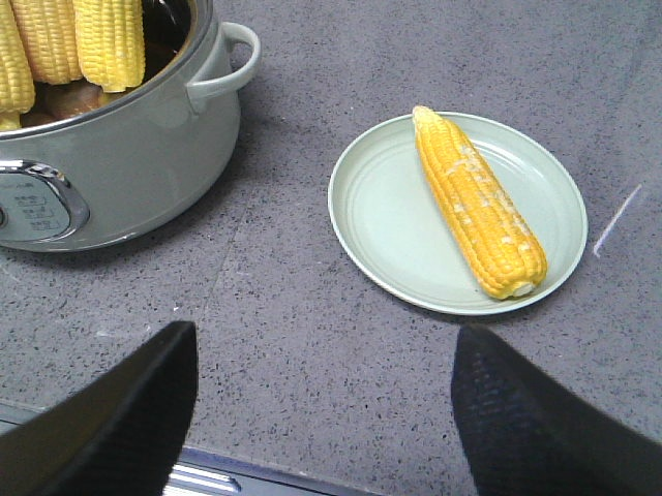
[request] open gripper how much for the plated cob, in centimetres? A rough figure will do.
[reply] roughly 5 centimetres
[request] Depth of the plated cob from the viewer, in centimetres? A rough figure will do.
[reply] It's 36 centimetres away.
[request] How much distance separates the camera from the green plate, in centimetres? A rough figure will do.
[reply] Its depth is about 41 centimetres.
